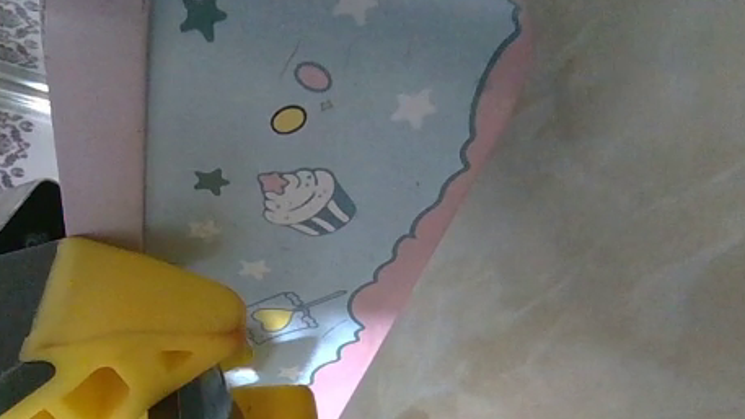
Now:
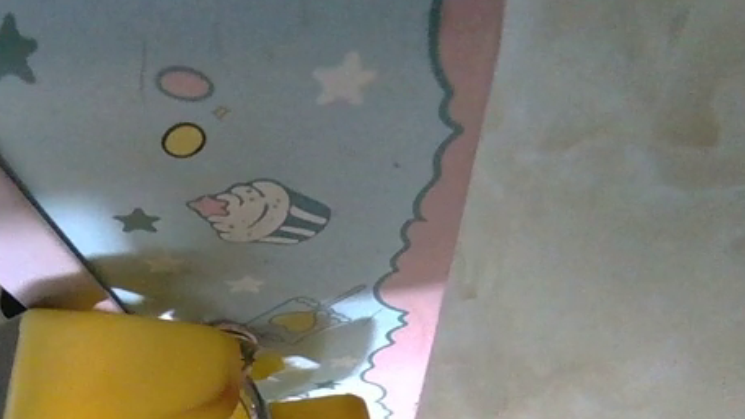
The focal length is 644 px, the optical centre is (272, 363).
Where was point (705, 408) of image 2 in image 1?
[520, 247]
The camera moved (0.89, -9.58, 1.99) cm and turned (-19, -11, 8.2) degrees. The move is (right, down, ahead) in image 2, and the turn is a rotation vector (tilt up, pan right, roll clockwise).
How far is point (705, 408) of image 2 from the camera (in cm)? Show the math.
Match in image 1: (520, 247)
Lens distortion: small
With the camera's turn undone = (520, 247) rotated by (19, 11, -8.2) degrees = (685, -82)
Parallax in y = -82 − 408 = -490 px
Pixels from centre = -82 − 363 = -445 px
Depth = (focal length × move down − pixels from centre × move ahead) / parallax = (644 × (-9.58) − (-445) × 1.99) / (-490) = (-6169.52 − (-885.55)) / (-490) = -5283.97 / (-490) = 10.8 cm
